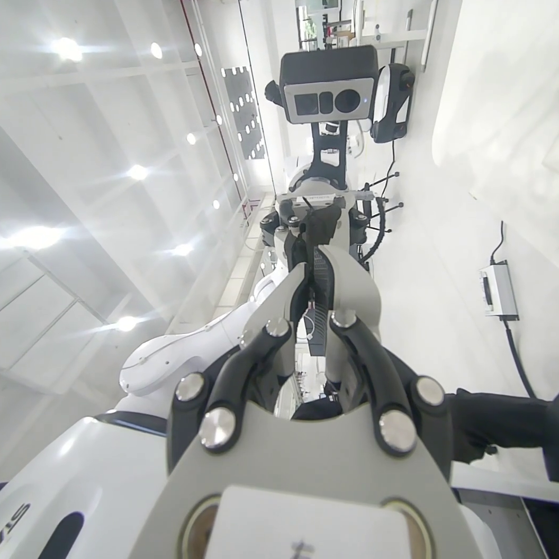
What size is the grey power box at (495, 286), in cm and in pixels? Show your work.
Physical size ≈ 24.9 cm
Edge pixels: (491, 264), (502, 318)
Size in the image = √((502 − 491)² + (318 − 264)²) = 55 px
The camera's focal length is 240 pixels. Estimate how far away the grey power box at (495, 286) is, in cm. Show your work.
Depth = focal length × physical size / size in the image = 240 × 24.9 / 55 = 108.7 cm
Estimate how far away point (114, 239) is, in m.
4.046
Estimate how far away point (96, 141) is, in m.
3.816
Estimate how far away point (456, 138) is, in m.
0.351
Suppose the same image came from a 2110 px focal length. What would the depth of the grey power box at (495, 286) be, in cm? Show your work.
Depth = focal length × physical size / size in the image = 2110 × 24.9 / 55 = 955.3 cm
